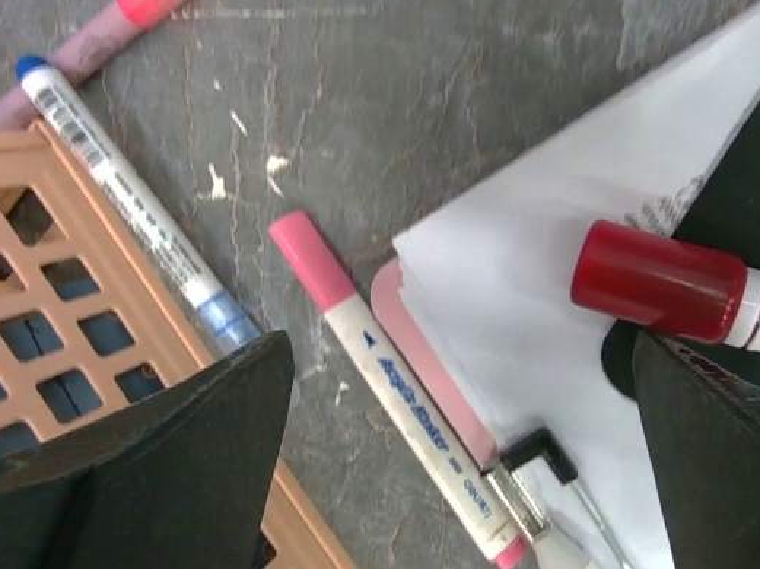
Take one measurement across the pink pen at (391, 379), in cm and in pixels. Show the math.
Actual span ≈ 12.1 cm
Edges: (282, 218), (515, 562)
Span in pixels = sqrt((515 - 282)^2 + (562 - 218)^2) = 415 px
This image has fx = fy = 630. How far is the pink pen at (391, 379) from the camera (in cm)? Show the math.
Distance from the camera = focal length * actual span / span in pixels = 630 * 12.1 / 415 = 18.4 cm
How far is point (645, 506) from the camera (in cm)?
16.7
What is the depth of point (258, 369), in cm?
12.6
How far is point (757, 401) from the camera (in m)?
0.100
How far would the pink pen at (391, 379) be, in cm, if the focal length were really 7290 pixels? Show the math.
Distance from the camera = focal length * actual span / span in pixels = 7290 * 12.1 / 415 = 212.6 cm
